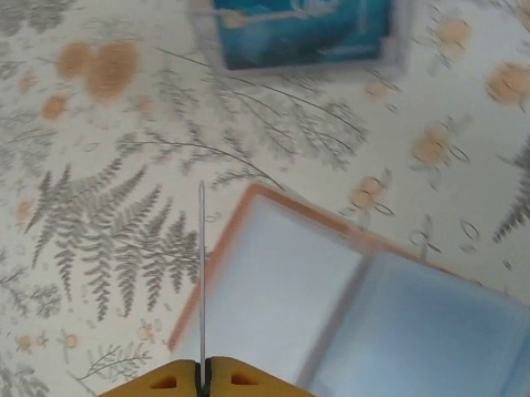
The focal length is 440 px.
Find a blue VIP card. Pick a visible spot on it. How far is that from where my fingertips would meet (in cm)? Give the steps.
Where the fingertips would meet: at (204, 382), depth ≈ 9.4 cm
Blue VIP card: at (297, 10), depth ≈ 21.5 cm
Ahead = object depth − fingertip depth = 21.5 − 9.4 = 12.1 cm
Right of the fingertips ≈ 4.7 cm
Down from the fingertips ≈ -13.9 cm
Straight-line distance = √(ahead² + right² + down²) = √(12.1² + 4.7² + (-13.9)²) = 19.0 cm
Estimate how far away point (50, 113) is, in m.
0.33
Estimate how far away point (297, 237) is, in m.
0.22
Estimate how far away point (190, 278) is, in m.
0.25
